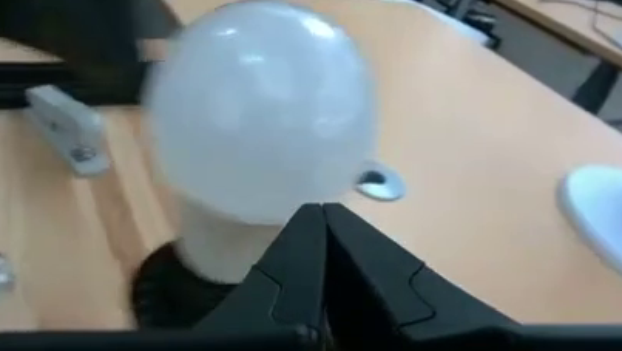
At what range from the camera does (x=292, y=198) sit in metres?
0.116

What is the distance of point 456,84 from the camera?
0.935 metres

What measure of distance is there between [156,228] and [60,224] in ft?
0.264

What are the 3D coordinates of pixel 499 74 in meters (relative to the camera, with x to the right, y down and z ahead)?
(0.386, -0.207, 1.042)

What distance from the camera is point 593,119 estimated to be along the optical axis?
3.196 feet

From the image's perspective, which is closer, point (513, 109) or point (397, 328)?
point (397, 328)

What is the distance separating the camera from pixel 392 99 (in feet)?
2.627

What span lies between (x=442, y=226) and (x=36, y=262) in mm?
403

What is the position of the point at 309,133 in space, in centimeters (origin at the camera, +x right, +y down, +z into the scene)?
(0.0, -0.9, 11.3)

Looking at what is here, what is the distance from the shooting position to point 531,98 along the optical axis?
38.59 inches

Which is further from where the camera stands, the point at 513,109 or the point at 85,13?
the point at 513,109

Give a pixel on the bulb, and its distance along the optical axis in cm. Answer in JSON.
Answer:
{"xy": [260, 113], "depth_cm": 11.0}

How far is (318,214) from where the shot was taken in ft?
0.324

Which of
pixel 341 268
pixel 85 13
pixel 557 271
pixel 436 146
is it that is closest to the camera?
pixel 341 268

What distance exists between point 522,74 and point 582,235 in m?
0.542

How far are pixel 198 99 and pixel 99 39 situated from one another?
5.6 centimetres

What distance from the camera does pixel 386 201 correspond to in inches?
22.71

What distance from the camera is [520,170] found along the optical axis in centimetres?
72.8
